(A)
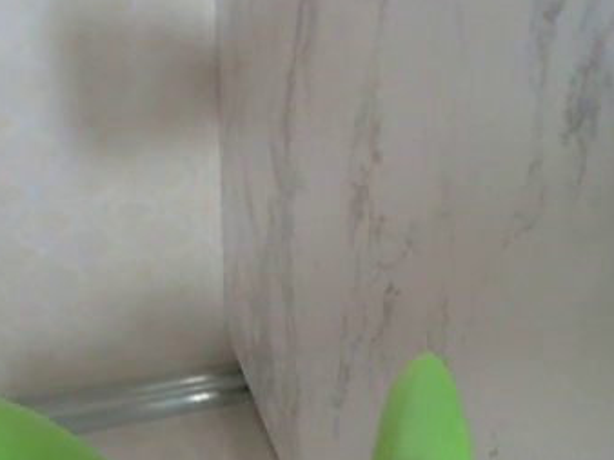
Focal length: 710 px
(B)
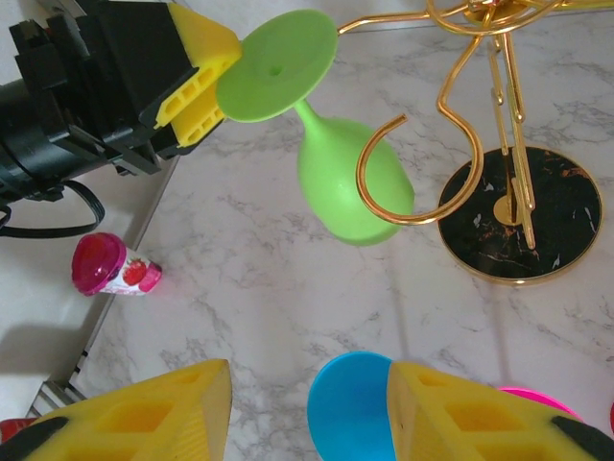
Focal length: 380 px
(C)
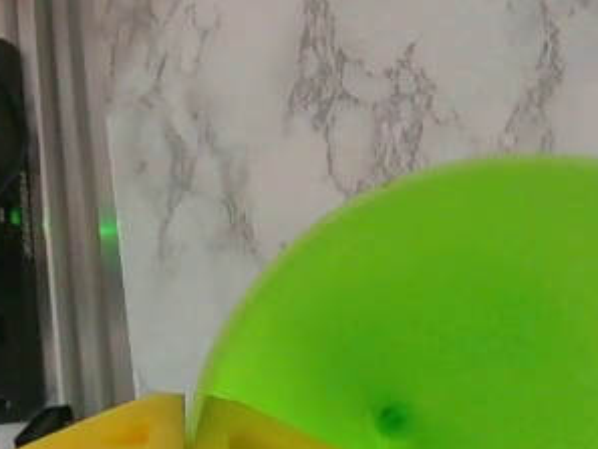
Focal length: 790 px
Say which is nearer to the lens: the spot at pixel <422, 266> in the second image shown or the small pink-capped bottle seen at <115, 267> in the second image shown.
spot at pixel <422, 266> in the second image shown

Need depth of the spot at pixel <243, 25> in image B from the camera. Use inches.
28.0

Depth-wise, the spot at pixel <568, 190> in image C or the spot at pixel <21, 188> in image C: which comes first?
spot at pixel <568, 190> in image C

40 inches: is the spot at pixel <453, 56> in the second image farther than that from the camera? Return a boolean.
false

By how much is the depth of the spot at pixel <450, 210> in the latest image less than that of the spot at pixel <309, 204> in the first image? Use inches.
13.4

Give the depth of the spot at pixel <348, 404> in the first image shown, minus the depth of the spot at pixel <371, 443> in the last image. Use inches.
11.7

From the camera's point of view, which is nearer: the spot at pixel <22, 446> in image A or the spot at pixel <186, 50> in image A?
spot at pixel <22, 446> in image A

